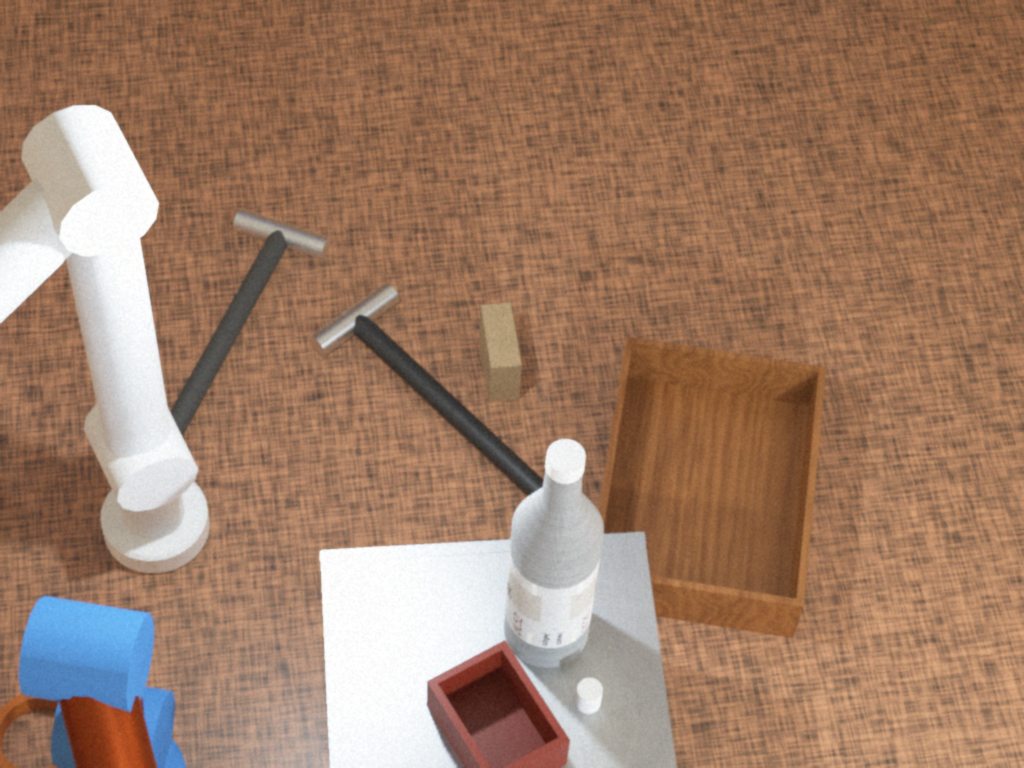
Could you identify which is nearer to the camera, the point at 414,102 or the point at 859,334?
the point at 859,334

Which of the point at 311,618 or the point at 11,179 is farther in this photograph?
the point at 11,179

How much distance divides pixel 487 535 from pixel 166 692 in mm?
432

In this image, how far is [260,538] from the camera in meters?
2.227

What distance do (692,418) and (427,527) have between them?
1.049ft

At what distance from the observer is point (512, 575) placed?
178.6 cm

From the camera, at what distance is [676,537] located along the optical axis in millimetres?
2244

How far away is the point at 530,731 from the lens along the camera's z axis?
1.846 m

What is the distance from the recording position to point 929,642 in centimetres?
219.1

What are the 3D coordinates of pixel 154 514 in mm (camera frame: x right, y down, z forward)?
(-360, 132, 2141)

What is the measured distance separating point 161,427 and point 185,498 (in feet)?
0.636

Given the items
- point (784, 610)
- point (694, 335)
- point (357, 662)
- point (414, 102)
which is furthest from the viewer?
point (414, 102)

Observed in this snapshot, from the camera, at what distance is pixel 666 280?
243.0cm

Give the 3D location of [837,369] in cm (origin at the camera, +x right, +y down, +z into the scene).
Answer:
(36.4, -1.6, 237.2)

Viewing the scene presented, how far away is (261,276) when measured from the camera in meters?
2.382

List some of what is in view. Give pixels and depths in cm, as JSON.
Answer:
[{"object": "bottle", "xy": [553, 564], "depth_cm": 172.5}, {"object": "box", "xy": [500, 352], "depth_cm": 228.3}]

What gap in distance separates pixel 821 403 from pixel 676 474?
0.172 metres

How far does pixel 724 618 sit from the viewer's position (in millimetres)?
2175
